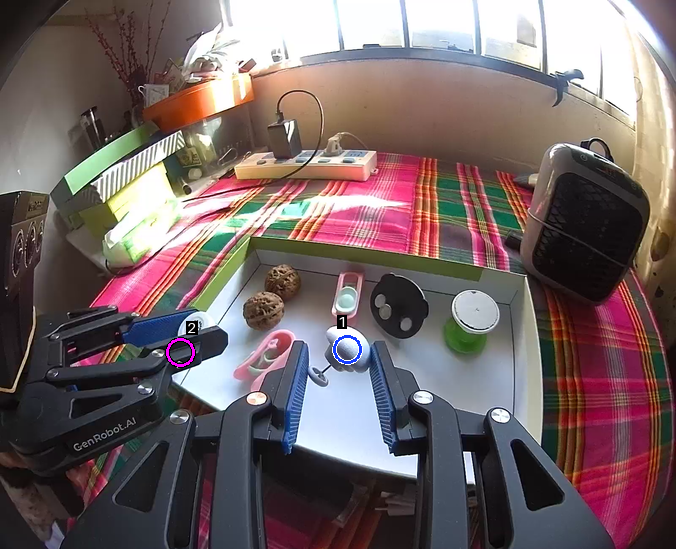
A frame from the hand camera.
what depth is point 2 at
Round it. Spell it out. twelve centimetres
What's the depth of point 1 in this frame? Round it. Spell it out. eleven centimetres
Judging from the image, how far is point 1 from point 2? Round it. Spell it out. nine centimetres
